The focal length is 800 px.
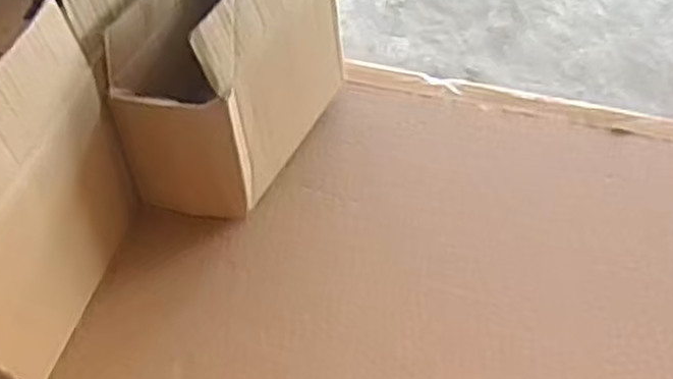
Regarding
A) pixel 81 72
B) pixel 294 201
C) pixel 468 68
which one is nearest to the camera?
pixel 81 72

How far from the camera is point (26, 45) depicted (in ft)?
1.672

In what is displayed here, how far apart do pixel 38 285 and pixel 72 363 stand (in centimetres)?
7.9

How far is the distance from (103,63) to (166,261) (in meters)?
0.170

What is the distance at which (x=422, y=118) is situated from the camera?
2.508 feet

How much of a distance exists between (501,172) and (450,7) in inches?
63.13

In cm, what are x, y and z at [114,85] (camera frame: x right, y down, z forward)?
(-17.7, -8.3, 62.9)

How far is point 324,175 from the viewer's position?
71.7 cm

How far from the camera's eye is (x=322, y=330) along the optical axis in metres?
0.625

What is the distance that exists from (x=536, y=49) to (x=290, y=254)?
1611mm

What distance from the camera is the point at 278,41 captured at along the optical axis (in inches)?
25.84

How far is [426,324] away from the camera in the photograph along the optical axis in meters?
0.617

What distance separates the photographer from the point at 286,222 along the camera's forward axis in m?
0.685

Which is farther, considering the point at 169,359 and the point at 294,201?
the point at 294,201

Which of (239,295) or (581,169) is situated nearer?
(239,295)

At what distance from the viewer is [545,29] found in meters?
2.195

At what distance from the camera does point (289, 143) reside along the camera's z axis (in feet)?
2.366

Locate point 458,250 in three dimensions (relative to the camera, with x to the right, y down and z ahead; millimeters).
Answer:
(98, 50, 664)

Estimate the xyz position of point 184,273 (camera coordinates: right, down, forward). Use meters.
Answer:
(-0.126, 0.069, 0.653)

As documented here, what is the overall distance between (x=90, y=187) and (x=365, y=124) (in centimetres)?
27.1

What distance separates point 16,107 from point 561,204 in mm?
452

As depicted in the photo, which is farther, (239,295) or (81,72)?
(239,295)

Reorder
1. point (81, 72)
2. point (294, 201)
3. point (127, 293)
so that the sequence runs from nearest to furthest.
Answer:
point (81, 72) → point (127, 293) → point (294, 201)
